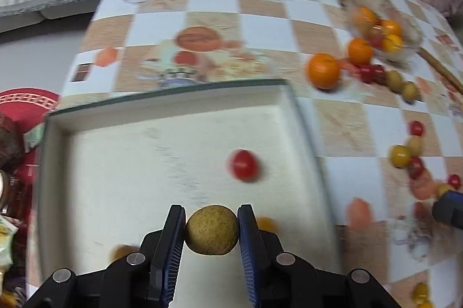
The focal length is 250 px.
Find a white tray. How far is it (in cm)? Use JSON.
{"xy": [145, 123], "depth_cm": 21.0}
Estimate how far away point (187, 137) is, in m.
0.206
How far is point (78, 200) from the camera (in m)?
0.180
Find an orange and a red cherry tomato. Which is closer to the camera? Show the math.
Orange: at (323, 70), depth: about 21.5 cm
Red cherry tomato: at (244, 165), depth: about 17.9 cm
Compare the depths: 17.9 < 21.5
Closer: red cherry tomato
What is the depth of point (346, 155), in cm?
21.1
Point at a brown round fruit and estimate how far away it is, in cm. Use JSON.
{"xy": [212, 229], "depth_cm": 10.5}
